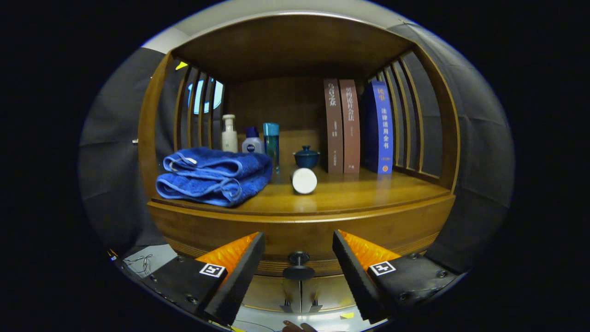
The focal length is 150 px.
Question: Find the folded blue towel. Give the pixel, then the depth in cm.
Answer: <214, 175>, 17.9 centimeters

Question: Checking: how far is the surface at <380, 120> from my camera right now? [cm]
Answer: 29.2 centimeters

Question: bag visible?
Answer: nope

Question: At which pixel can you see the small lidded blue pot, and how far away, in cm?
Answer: <306, 157>, 38.3 centimeters

